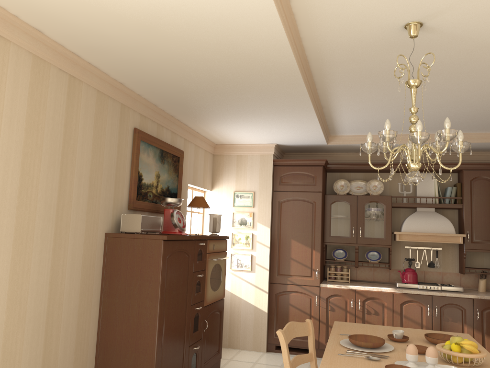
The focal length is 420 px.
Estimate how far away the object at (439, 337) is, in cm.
257.4
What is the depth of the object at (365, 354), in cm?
227.2
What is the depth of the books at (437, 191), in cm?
520.3
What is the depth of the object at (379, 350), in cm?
243.6
